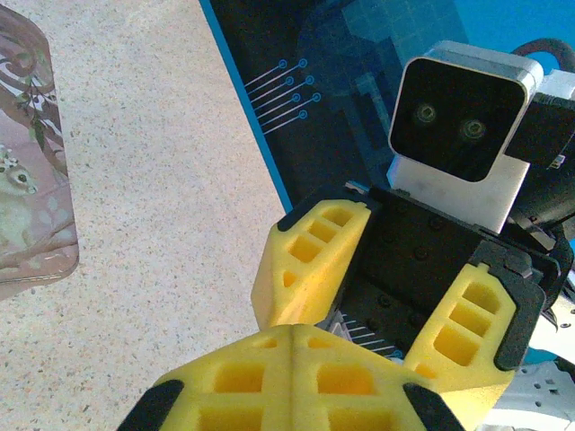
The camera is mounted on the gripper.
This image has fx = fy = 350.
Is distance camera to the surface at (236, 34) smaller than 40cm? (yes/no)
No
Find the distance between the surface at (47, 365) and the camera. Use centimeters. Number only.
24.8
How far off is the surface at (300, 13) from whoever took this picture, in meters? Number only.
0.685
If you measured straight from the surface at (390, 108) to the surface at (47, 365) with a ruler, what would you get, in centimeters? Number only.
62.8
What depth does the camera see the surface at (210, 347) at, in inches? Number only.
15.6
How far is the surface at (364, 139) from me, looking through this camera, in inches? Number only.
26.8
